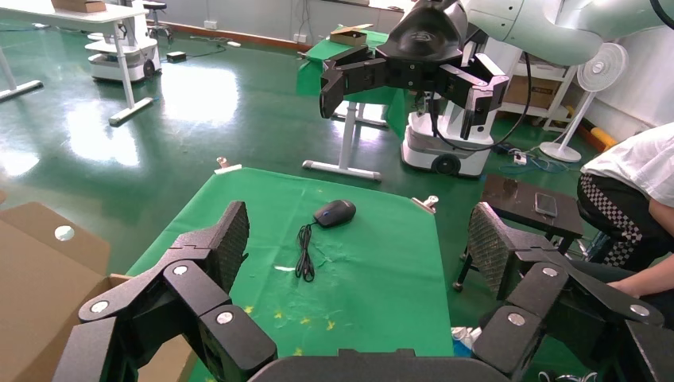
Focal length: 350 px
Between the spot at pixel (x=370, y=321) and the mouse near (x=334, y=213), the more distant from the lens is the mouse near (x=334, y=213).
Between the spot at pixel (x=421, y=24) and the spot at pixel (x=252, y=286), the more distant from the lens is the spot at pixel (x=252, y=286).
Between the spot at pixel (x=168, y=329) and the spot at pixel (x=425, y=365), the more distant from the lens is the spot at pixel (x=168, y=329).
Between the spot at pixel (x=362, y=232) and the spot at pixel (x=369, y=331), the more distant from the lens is the spot at pixel (x=362, y=232).
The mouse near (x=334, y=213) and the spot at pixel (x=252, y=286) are 25 cm apart.
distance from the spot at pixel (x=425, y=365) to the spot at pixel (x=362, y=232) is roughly 72 cm
